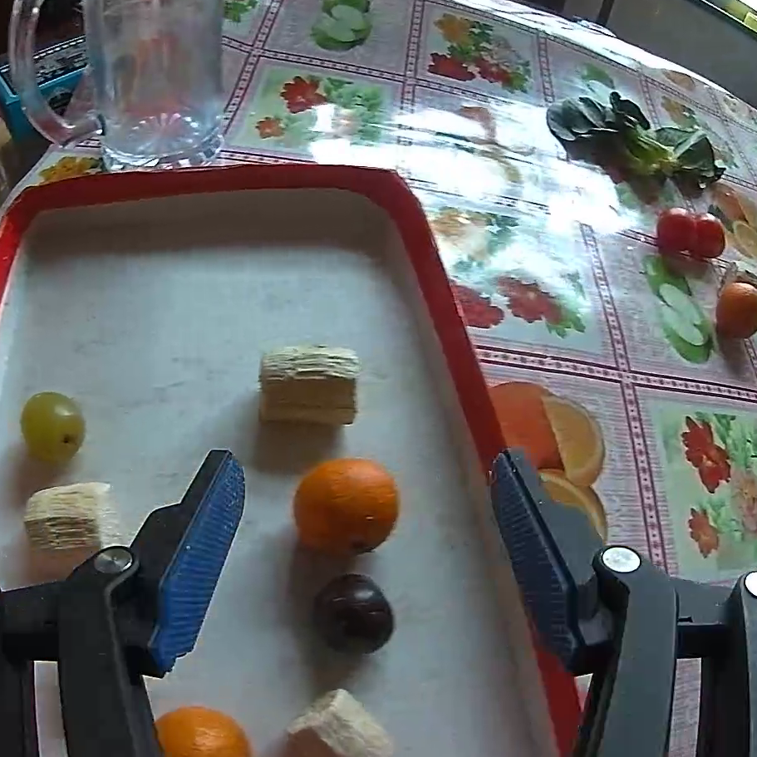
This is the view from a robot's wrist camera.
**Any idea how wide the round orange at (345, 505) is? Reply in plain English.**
To grasp the round orange at (345, 505), the gripper must open about 3.4 cm.

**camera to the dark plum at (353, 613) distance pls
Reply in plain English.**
In camera coordinates, the dark plum at (353, 613) has a depth of 13.7 cm.

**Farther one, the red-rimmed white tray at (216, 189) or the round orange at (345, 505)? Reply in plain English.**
For the red-rimmed white tray at (216, 189) versus the round orange at (345, 505), the deeper object is the red-rimmed white tray.

